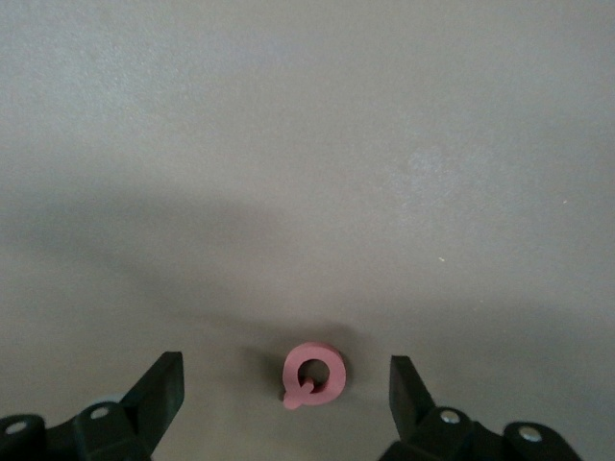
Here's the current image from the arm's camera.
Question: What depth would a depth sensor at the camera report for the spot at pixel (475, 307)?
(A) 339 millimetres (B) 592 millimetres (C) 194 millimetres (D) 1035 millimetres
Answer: (C) 194 millimetres

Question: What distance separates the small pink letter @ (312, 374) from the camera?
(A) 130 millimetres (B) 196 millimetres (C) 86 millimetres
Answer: (B) 196 millimetres

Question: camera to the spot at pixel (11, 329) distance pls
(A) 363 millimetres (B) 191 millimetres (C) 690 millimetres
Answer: (B) 191 millimetres

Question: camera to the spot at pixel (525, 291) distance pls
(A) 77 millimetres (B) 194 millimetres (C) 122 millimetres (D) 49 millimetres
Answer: (B) 194 millimetres

